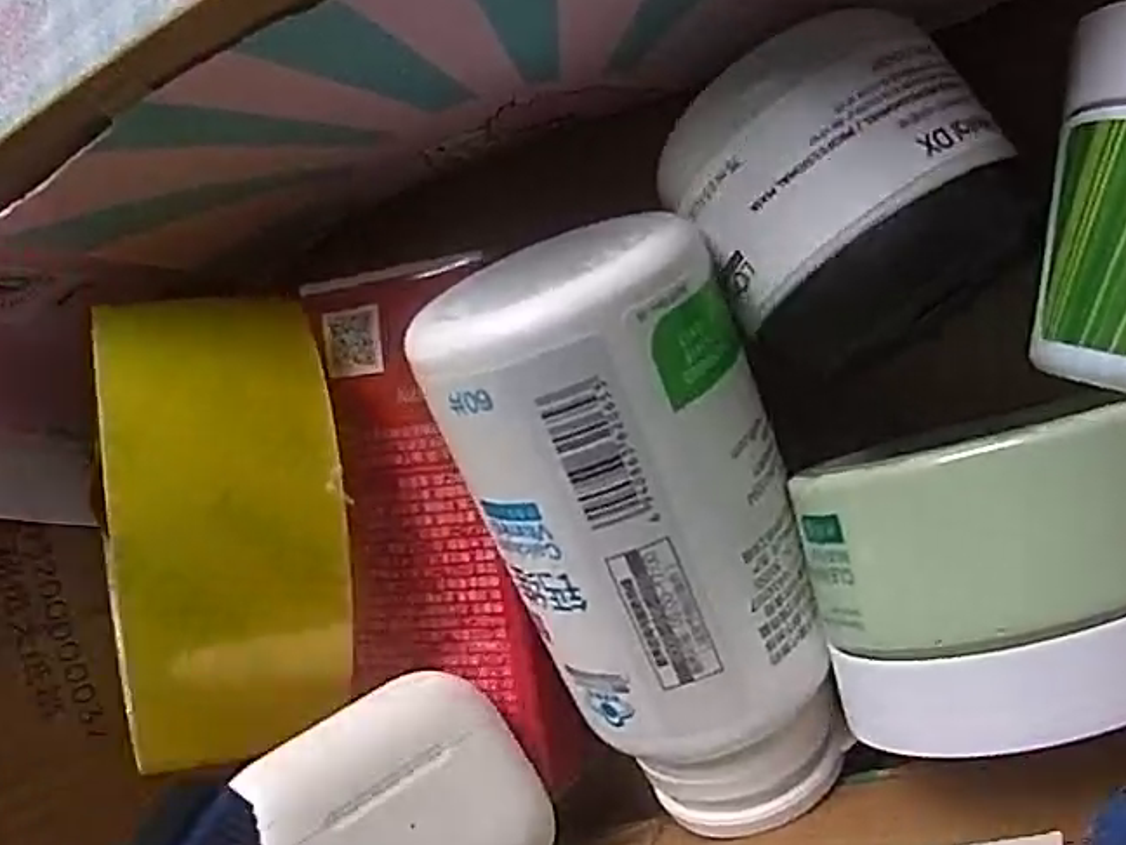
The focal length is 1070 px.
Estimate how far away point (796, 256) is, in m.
0.150
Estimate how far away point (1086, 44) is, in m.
0.136
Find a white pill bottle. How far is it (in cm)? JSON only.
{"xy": [581, 374], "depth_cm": 14.4}
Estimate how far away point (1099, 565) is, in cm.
13.4
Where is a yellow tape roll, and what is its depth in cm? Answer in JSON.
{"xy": [225, 499], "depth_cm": 16.5}
